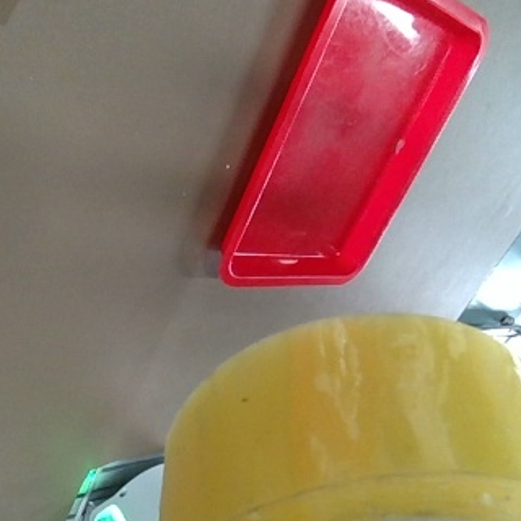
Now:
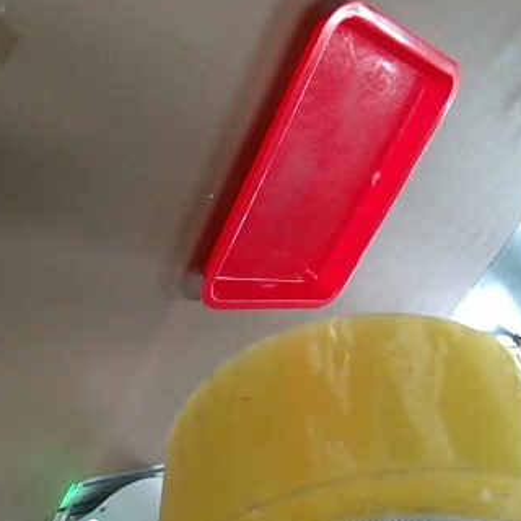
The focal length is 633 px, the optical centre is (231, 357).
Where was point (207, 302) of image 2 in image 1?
[225, 279]
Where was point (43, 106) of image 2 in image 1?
[48, 70]
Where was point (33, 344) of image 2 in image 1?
[46, 325]
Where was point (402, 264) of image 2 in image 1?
[427, 238]
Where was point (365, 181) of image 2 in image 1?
[388, 150]
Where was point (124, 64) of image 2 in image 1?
[133, 23]
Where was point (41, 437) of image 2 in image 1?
[57, 421]
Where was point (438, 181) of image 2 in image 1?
[464, 149]
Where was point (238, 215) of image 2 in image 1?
[256, 187]
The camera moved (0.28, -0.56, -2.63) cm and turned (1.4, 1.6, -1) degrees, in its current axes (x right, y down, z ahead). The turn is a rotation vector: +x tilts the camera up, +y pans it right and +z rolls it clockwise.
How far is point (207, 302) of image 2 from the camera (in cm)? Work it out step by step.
In image 1: (225, 279)
Lens distortion: small
With the camera's turn undone = (225, 279) rotated by (-1.4, -1.6, 1) degrees = (209, 294)
Shift in y = 294 − 302 = -8 px, too small to triangulate
Estimated depth ≈ 72.0 cm
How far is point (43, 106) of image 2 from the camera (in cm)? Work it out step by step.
In image 1: (48, 70)
Lens distortion: small
With the camera's turn undone = (48, 70) rotated by (-1.4, -1.6, 1) degrees = (36, 83)
Shift in y = 83 − 106 = -23 px
Pixels from centre = 83 − 357 = -274 px
Depth = (focal length × move down − pixels from centre × move ahead) / shift = (633 × (-0.56) − (-274) × (-2.63)) / (-23) = (-354.48 − 720.62) / (-23) = -1075.1 / (-23) = 46.7 cm
